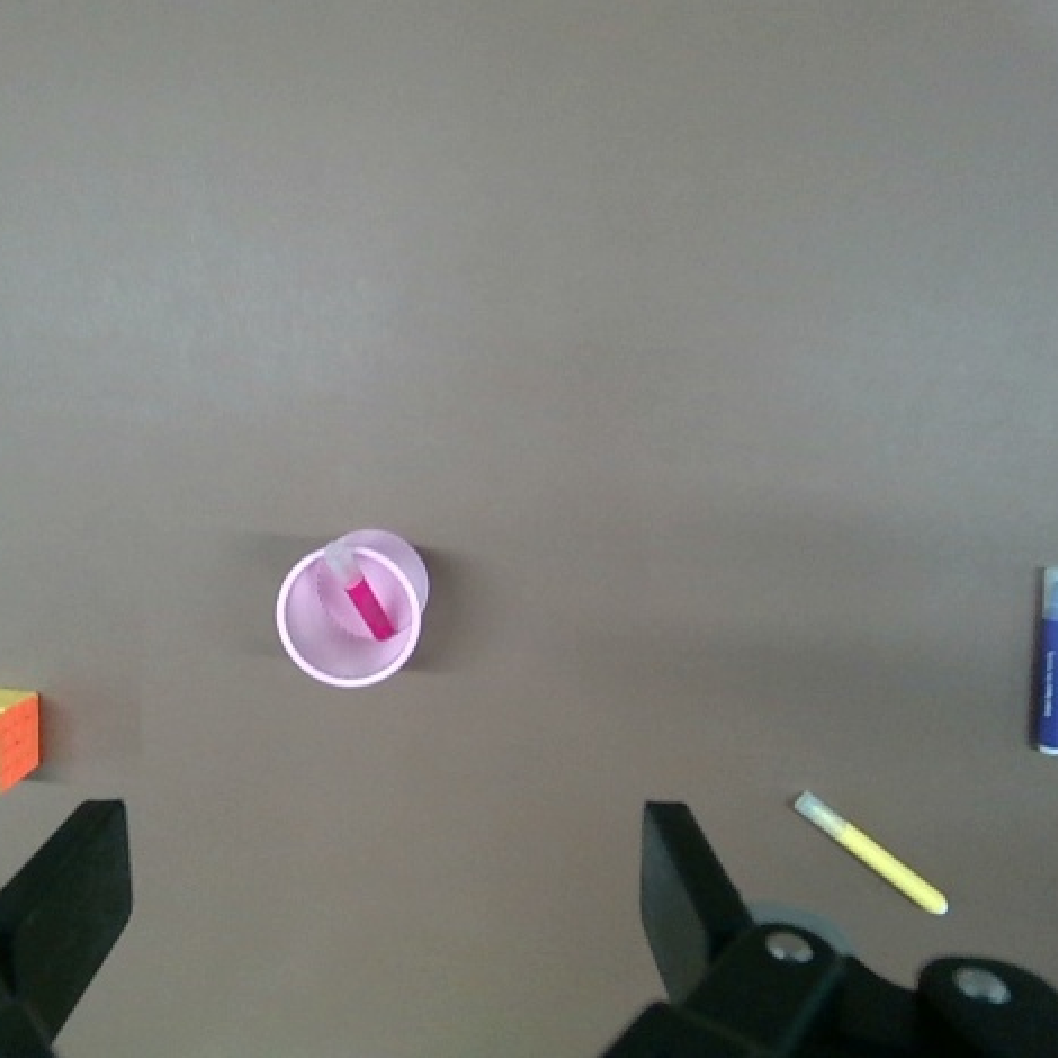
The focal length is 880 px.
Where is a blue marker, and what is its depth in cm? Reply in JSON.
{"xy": [1052, 680], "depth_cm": 59.6}
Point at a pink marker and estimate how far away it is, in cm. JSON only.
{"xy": [341, 563], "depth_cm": 52.5}
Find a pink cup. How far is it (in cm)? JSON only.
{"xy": [327, 640], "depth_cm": 59.7}
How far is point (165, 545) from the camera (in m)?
0.64
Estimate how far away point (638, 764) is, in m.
0.64
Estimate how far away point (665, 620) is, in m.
0.62
